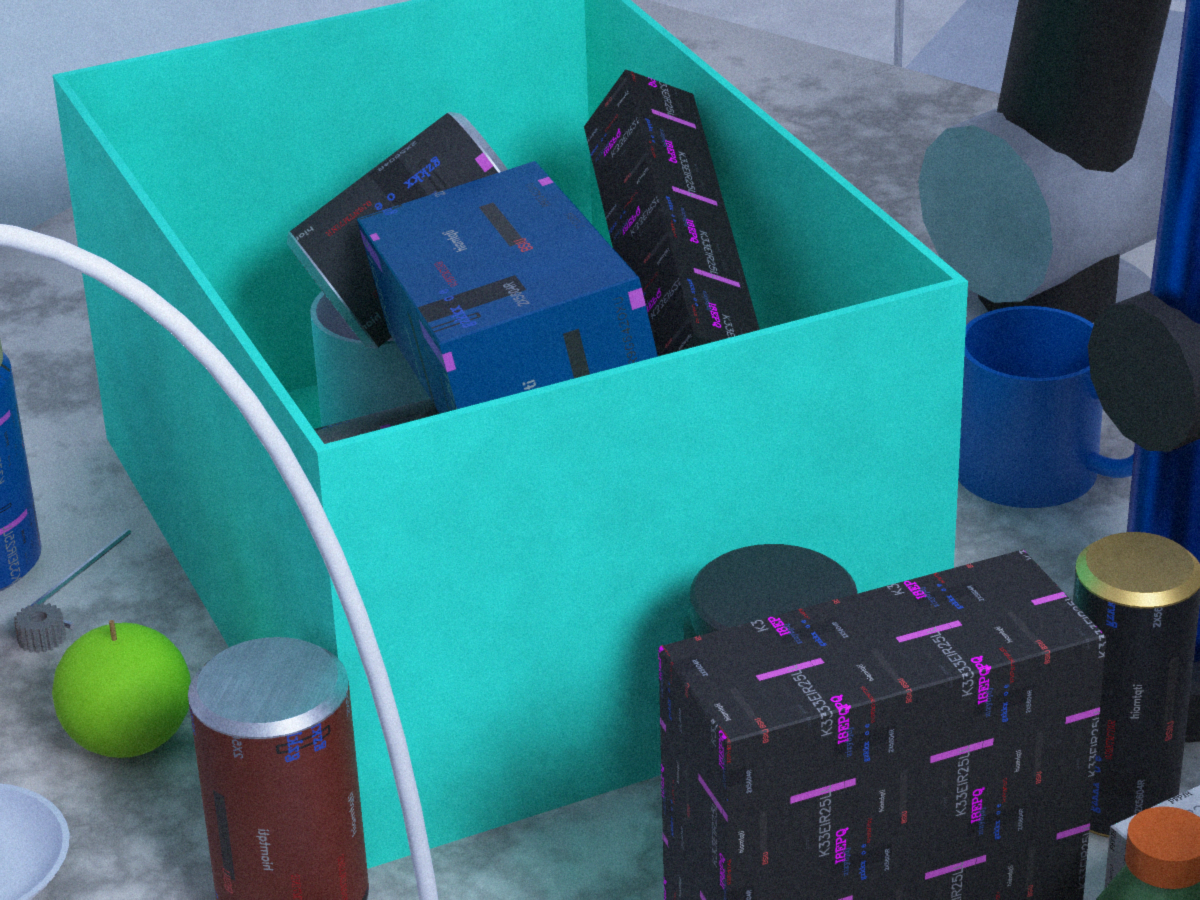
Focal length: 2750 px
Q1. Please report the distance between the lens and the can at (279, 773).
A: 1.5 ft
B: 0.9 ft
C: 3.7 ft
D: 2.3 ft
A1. C

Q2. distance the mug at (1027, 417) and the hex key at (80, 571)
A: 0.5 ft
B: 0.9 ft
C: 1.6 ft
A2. C

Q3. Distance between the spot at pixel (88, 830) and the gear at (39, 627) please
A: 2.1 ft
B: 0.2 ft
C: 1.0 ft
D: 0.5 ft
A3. D

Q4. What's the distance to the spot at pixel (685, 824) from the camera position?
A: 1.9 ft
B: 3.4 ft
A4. B

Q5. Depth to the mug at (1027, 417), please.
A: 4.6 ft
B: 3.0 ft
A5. A

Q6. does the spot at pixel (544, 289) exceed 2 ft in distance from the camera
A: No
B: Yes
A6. B

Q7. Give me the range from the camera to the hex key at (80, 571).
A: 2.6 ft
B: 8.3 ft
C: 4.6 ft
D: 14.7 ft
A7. C

